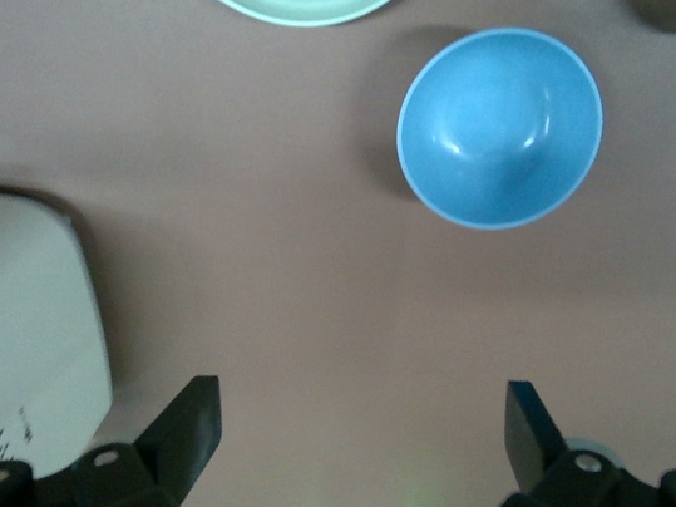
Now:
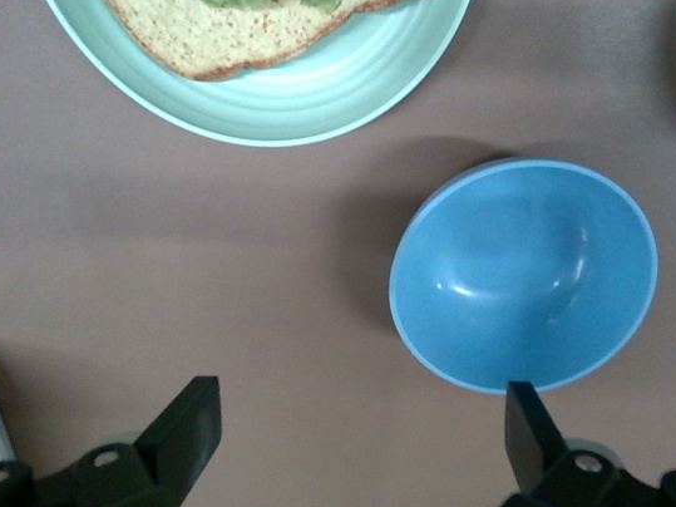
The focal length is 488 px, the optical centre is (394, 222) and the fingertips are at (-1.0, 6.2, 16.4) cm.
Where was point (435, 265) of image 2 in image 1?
[431, 121]
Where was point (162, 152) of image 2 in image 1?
[219, 35]
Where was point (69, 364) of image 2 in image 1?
[139, 222]
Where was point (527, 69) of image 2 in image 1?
out of view
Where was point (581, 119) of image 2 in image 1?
[548, 9]
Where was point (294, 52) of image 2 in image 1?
out of view
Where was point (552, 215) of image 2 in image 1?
[522, 78]
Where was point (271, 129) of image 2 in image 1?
[304, 14]
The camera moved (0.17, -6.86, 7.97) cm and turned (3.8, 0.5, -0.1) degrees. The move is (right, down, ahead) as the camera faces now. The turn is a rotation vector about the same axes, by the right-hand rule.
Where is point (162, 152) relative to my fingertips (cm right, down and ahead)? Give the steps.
In image 1: (219, 35)
Lens distortion: small
Corrected for the turn = (219, 35) rotated by (-3.8, -0.5, 0.1) degrees = (219, 70)
Parallax in y = 70 − 152 = -82 px
Pixels from centre = 70 − 222 = -152 px
Depth = (focal length × move down − pixels from centre × move ahead) ÷ parallax = (488 × (-6.86) − (-152) × 7.97) ÷ (-82) = (-3347.68 − (-1211.44)) ÷ (-82) = -2136.24 ÷ (-82) = 26.1 cm
Right of the camera = (x − centre x) × depth ÷ focal length = (162 − 394) × 26.1 ÷ 488 = -12.4 cm
Down from the camera = (y − centre y) × depth ÷ focal length = (152 − 222) × 26.1 ÷ 488 = -3.7 cm
Offset = (right, down, depth) − fingertips = (-12.4, -3.7, 26.1) − (-1.0, 6.2, 16.4) = (-11.4, -9.9, 9.7) cm
Between the fingers? no
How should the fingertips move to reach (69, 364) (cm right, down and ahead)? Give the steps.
In image 1: (139, 222)
Lens distortion: small
Corrected for the turn = (139, 222) rotated by (-3.8, -0.5, 0.1) degrees = (133, 254)
Parallax in y = 254 − 364 = -110 px
Pixels from centre = 254 − 222 = 32 px
Depth = (focal length × move down − pixels from centre × move ahead) ÷ parallax = (488 × (-6.86) − 32 × 7.97) ÷ (-110) = (-3347.68 − 255.04) ÷ (-110) = -3602.72 ÷ (-110) = 32.8 cm
Right of the camera ≈ -22.1 cm
Down from the camera ≈ 9.6 cm
Offset = (right, down, depth) − fingertips = (-22.1, 9.6, 32.8) − (-1.0, 6.2, 16.4) = (-21.1, 3.4, 16.4) cm
Between the fingers? no
